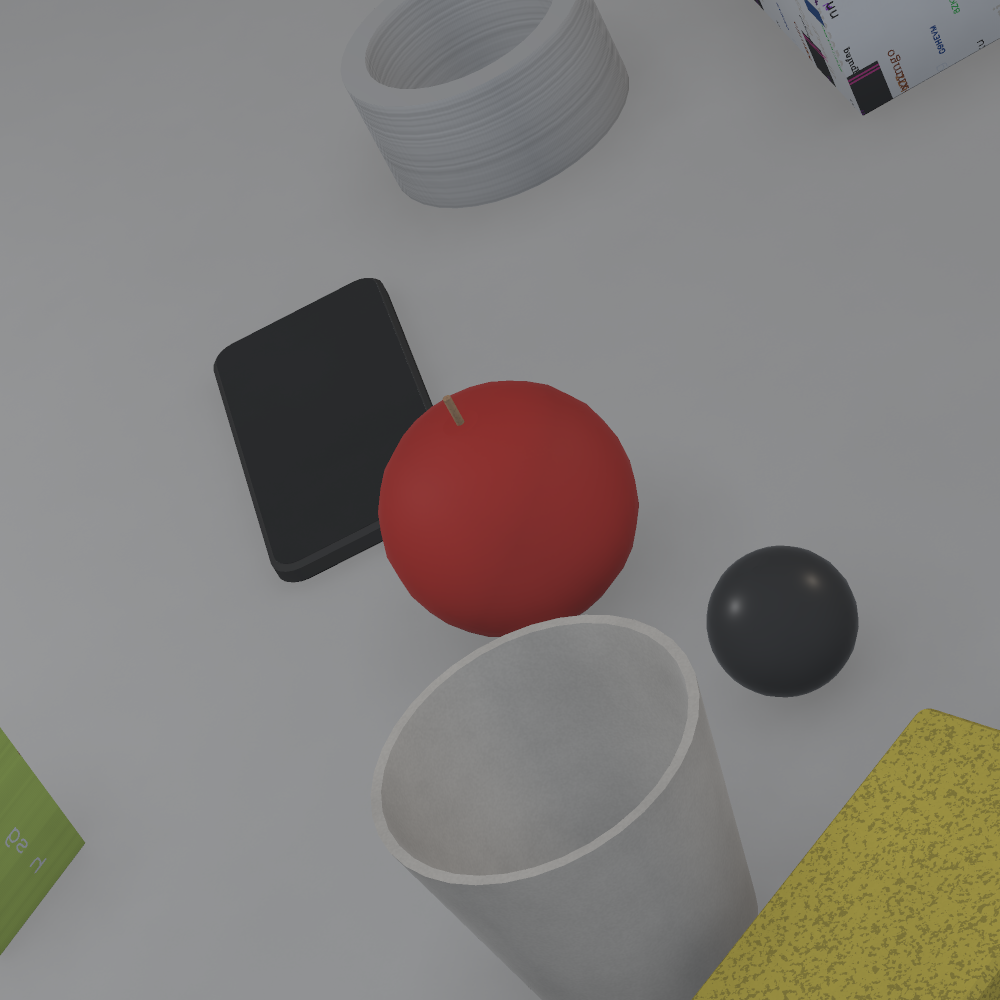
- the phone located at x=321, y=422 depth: 108 cm
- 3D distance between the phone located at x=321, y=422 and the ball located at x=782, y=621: 26 cm
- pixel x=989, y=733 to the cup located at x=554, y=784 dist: 12 cm
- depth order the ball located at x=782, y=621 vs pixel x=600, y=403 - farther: pixel x=600, y=403
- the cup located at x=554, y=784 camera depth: 86 cm
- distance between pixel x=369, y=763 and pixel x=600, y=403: 16 cm
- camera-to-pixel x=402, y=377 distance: 108 cm
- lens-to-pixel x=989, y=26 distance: 109 cm
